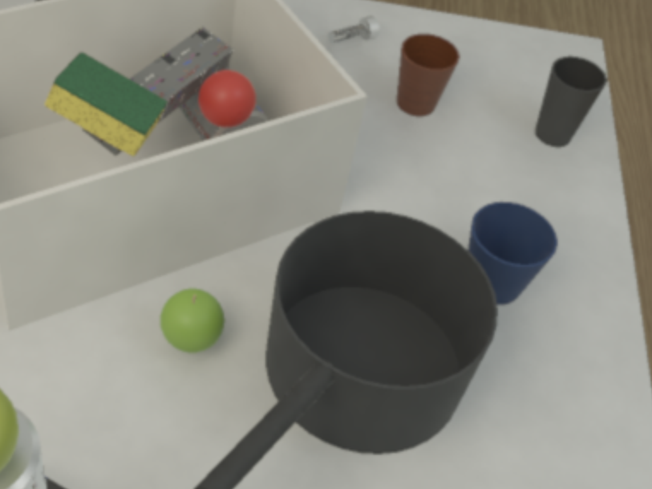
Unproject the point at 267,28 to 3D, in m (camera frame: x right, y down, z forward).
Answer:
(-0.065, -0.241, 1.100)

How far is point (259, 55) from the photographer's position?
3.740 feet

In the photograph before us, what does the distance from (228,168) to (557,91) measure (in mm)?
437

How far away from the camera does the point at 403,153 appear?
1.186 m

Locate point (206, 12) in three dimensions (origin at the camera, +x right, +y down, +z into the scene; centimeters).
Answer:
(-13.8, -26.7, 113.5)

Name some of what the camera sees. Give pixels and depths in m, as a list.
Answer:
- cup [569,101]: 1.169 m

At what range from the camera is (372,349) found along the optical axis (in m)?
0.987

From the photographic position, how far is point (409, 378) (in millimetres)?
971

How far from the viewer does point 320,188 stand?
1.053 meters

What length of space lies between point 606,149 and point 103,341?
66.4 centimetres

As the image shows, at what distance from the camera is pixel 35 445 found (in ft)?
1.941

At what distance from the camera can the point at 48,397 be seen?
0.900 metres

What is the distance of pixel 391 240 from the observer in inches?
38.64

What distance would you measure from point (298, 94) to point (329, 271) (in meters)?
0.211
